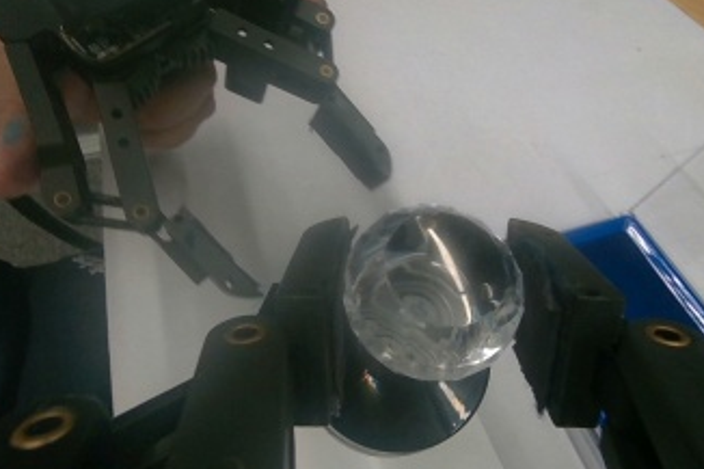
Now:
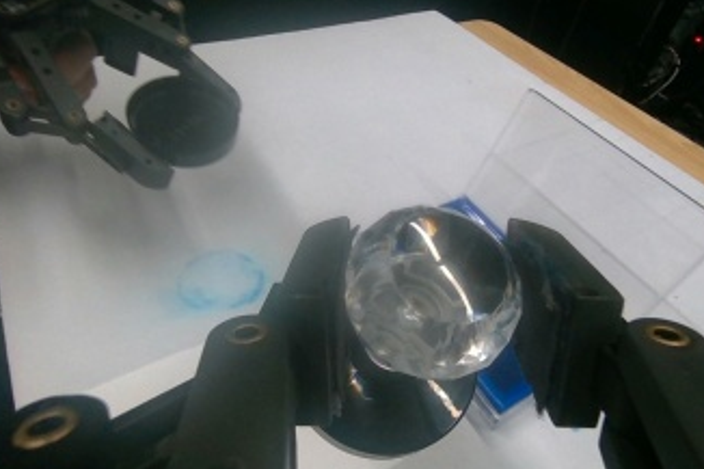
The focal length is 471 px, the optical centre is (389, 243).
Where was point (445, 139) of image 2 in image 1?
[604, 126]
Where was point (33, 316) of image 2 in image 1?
[135, 300]
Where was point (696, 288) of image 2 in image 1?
out of view
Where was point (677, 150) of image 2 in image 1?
out of view
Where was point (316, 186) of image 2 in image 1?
[445, 174]
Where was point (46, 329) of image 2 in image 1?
[147, 318]
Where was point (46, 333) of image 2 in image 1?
[147, 323]
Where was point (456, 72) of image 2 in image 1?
[623, 34]
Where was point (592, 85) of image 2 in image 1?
out of view
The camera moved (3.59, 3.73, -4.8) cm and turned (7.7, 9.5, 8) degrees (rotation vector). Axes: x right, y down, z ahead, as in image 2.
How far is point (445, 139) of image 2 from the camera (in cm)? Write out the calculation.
In image 1: (604, 126)
Lens distortion: small
Without the rotation = (604, 126) rotated by (-7.7, -9.5, -8) degrees = (499, 175)
Disparity in x = 499 − 445 = 54 px
Pixels from centre = 499 − 389 = 110 px
Depth = (focal length × move right − pixels from centre × move ahead) / disparity = (471 × 3.59 − 110 × (-4.8)) / 54 = (1690.89 − (-528)) / 54 = 2218.89 / 54 = 41.1 cm
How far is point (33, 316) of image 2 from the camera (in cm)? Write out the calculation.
In image 1: (135, 300)
Lens distortion: small
Without the rotation = (135, 300) rotated by (-7.7, -9.5, -8) degrees = (30, 423)
Disparity in y = 423 − 316 = 107 px
Pixels from centre = 423 − 243 = 180 px
Depth = (focal length × move down − pixels from centre × move ahead) / disparity = (471 × 3.73 − 180 × (-4.8)) / 107 = (1756.83 − (-864)) / 107 = 2620.83 / 107 = 24.5 cm
